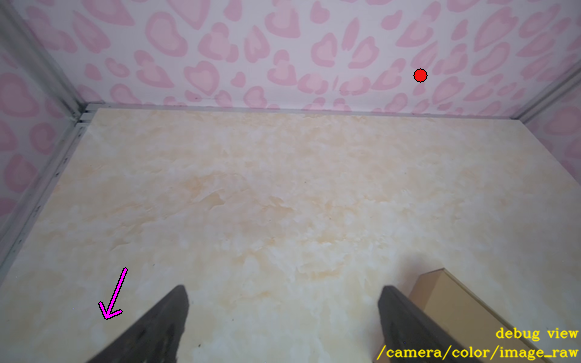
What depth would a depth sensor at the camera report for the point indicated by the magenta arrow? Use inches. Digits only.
10.5
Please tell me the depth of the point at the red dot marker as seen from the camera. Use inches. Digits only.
19.3
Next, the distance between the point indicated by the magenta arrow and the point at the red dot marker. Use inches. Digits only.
28.6
